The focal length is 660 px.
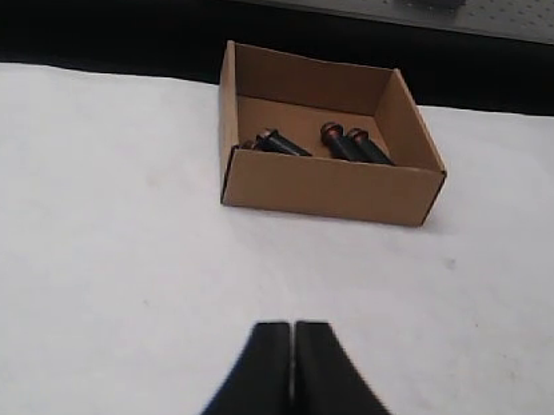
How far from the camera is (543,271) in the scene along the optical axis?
1.565ft

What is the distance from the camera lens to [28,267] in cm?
38.0

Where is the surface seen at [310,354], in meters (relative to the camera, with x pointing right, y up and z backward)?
(0.005, -0.023, -0.102)

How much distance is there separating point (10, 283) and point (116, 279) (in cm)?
5.7

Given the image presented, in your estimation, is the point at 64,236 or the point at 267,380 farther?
the point at 64,236

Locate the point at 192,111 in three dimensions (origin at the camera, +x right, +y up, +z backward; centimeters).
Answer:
(-6.9, 7.9, -53.8)

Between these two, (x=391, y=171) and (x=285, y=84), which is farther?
(x=285, y=84)

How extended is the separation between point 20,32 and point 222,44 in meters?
0.177

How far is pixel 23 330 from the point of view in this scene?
34.6 centimetres

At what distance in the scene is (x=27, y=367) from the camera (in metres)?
0.331

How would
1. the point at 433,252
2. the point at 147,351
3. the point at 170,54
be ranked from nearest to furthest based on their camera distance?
the point at 147,351
the point at 433,252
the point at 170,54

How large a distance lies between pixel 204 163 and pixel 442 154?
0.714 ft

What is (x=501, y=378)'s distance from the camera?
0.389 meters

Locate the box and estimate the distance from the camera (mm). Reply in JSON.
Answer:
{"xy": [326, 186], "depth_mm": 449}

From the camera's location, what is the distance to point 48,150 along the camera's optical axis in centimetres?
46.2

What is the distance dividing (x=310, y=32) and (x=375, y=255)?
0.894 ft

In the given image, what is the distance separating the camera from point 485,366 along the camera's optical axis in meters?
0.394

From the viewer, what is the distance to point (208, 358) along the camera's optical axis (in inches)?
14.02
